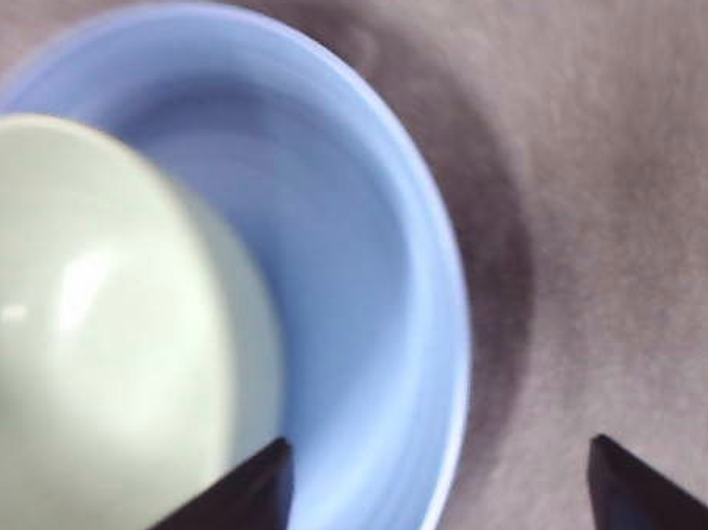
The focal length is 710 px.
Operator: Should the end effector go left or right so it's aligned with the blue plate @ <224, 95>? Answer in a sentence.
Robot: Relative to the gripper, the blue plate @ <224, 95> is on the left.
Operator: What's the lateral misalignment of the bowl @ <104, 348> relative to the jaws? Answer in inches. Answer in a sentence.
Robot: The lateral move that lines the hand up with the bowl @ <104, 348> is 4.4 in left.
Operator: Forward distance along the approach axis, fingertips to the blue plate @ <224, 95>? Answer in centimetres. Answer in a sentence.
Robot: The forward distance from the fingertips along the approach axis to the blue plate @ <224, 95> is 12.8 cm.
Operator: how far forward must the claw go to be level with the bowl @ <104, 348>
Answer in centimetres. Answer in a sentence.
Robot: In the pointing direction, the distance still to close between the jaws and the bowl @ <104, 348> is 11.2 cm.
